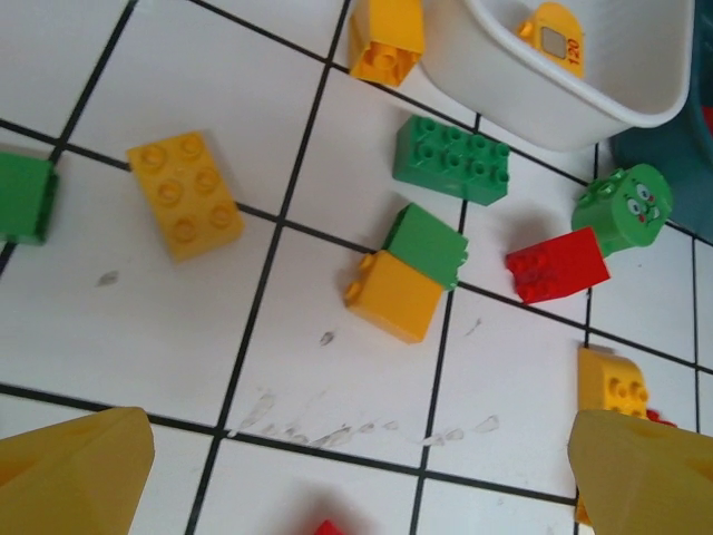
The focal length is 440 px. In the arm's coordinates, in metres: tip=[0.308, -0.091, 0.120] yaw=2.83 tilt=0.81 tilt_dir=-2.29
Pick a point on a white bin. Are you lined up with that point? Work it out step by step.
White bin: at (637, 39)
Spot straight below the gripper: (260, 408)
Gap right in the picture ≈ 0.236 m
Gap up in the picture ≈ 0.241 m
Picture right, in the arm's axes = (cos(yaw), sin(yaw)) = (cos(2.83), sin(2.83)) = (-0.952, 0.307)
Picture up, in the arm's axes = (-sin(yaw), cos(yaw)) = (-0.307, -0.952)
Move = gap right × picture right + gap up × picture up = 0.236 × (-0.952, 0.307) + 0.241 × (-0.307, -0.952) = (-0.299, -0.157) m
Target = tip + move = (0.308, -0.091) + (-0.299, -0.157) = (0.009, -0.248) m
Length of the move = √((-0.299)² + (-0.157)²) = 0.338 m
Lined up (within 0.02 m)? 0.338 ≥ 0.02, so no
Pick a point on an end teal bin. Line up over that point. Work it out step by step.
End teal bin: at (676, 147)
Spot straight below the gripper: (260, 408)
Gap right in the picture ≈ 0.236 m
Gap up in the picture ≈ 0.152 m
Picture right, in the arm's axes = (cos(yaw), sin(yaw)) = (cos(2.83), sin(2.83)) = (-0.952, 0.307)
Picture up, in the arm's axes = (-sin(yaw), cos(yaw)) = (-0.307, -0.952)
Move = gap right × picture right + gap up × picture up = 0.236 × (-0.952, 0.307) + 0.152 × (-0.307, -0.952) = (-0.271, -0.072) m
Target = tip + move = (0.308, -0.091) + (-0.271, -0.072) = (0.037, -0.163) m
Length of the move = √((-0.271)² + (-0.072)²) = 0.280 m
Lined up to begin with (within 0.02 m)? 0.280 ≥ 0.02, so no
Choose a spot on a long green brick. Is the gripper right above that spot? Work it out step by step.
Long green brick: at (28, 178)
Spot straight below the gripper: (260, 408)
Gap right in the picture ≈ -0.097 m
Gap up in the picture ≈ 0.085 m
Picture right, in the arm's axes = (cos(yaw), sin(yaw)) = (cos(2.83), sin(2.83)) = (-0.952, 0.307)
Picture up, in the arm's axes = (-sin(yaw), cos(yaw)) = (-0.307, -0.952)
Move = gap right × picture right + gap up × picture up = -0.097 × (-0.952, 0.307) + 0.085 × (-0.307, -0.952) = (0.066, -0.111) m
Target = tip + move = (0.308, -0.091) + (0.066, -0.111) = (0.374, -0.202) m
Length of the move = √(0.066² + (-0.111)²) = 0.129 m
Lined up (within 0.02 m)? 0.129 ≥ 0.02, so no
